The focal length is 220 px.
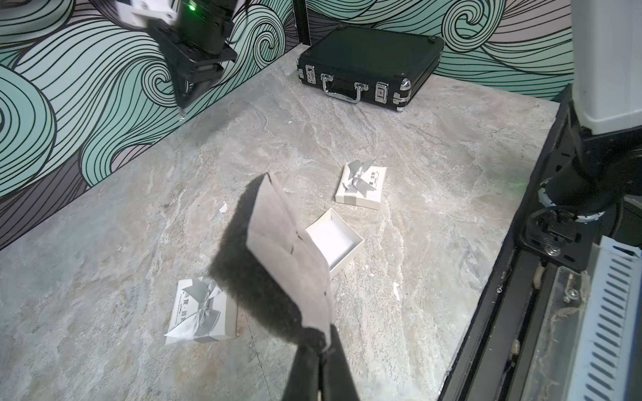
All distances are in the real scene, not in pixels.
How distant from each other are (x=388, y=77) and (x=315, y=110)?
6.76 inches

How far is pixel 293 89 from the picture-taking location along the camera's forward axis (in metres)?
0.605

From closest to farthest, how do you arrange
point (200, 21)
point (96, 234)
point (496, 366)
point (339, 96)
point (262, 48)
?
point (496, 366) < point (200, 21) < point (96, 234) < point (339, 96) < point (262, 48)

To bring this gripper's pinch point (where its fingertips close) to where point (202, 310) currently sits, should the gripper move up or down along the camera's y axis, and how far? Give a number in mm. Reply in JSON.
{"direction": "down", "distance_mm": 71}

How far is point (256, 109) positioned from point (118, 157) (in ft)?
1.126

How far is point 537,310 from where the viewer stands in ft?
0.862

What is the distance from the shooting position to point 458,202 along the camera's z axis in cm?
35.4

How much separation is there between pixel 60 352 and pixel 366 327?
425 mm

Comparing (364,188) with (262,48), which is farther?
(262,48)

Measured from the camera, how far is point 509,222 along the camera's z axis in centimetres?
32.7

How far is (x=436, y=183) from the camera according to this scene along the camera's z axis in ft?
1.243

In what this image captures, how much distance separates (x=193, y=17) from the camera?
26.1cm

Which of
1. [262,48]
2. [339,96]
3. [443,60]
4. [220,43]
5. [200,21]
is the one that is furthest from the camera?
[262,48]

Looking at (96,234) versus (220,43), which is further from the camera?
(96,234)

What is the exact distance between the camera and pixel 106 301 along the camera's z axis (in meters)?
0.345

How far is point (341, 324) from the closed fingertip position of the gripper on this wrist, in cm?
21.2

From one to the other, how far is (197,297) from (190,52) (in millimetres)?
284

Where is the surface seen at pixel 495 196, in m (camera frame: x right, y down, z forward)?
(0.279, -0.012, 0.351)

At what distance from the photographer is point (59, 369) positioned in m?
0.302

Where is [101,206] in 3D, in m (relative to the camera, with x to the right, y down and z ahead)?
(-0.440, 0.003, 0.460)

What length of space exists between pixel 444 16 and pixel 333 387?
711 mm

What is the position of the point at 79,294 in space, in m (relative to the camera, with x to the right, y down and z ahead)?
(-0.380, 0.134, 0.358)

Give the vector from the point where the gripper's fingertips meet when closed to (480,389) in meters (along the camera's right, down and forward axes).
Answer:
(0.171, 0.129, 0.138)

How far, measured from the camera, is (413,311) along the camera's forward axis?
28.1cm

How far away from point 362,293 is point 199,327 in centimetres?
20.5

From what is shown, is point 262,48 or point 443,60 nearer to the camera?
point 443,60

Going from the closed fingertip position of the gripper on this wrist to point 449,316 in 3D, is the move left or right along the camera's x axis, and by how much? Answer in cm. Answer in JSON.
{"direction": "right", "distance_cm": 16.1}
